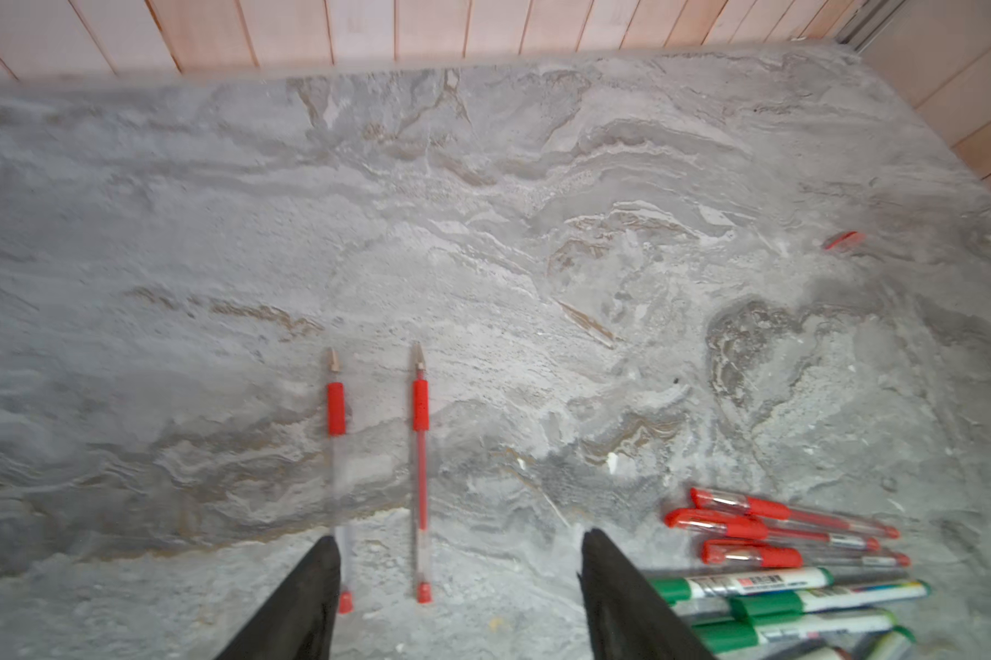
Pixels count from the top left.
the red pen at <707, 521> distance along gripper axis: 3.6 inches
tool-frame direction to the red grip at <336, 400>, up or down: down
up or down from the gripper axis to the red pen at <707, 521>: down
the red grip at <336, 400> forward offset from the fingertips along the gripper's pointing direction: 4.7 inches
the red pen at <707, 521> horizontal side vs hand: right
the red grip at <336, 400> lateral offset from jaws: left by 2.9 inches
